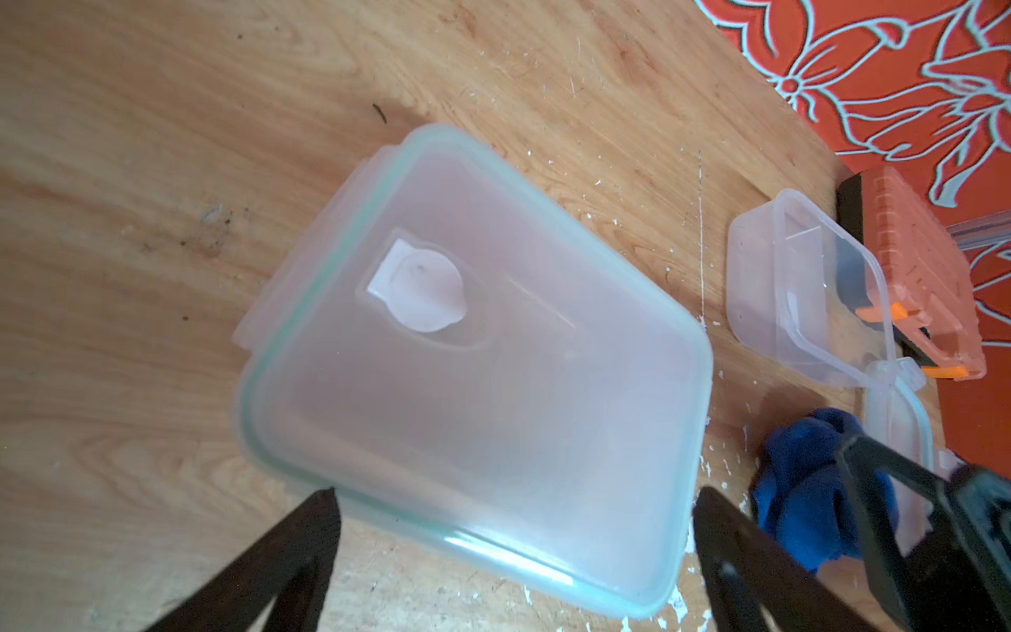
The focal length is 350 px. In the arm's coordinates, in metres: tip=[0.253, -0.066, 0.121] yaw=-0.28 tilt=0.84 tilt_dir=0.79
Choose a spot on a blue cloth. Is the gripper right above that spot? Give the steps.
Blue cloth: at (810, 493)
Going straight down, the gripper lands at: (416, 455)
Error right in the picture ≈ 0.297 m
Error up in the picture ≈ -0.042 m
Picture right, in the arm's axes = (cos(yaw), sin(yaw)) = (cos(-0.28), sin(-0.28)) = (0.961, -0.276)
Picture up, in the arm's axes = (-sin(yaw), cos(yaw)) = (0.276, 0.961)
Move = error right * picture right + error up * picture up = 0.297 * (0.961, -0.276) + (-0.042) * (0.276, 0.961) = (0.274, -0.122) m
Goal = tip + move = (0.253, -0.066) + (0.274, -0.122) = (0.527, -0.188) m
Length of the move = sqrt(0.274^2 + (-0.122)^2) = 0.300 m
Lined up (within 0.02 m)? 0.300 >= 0.02, so no
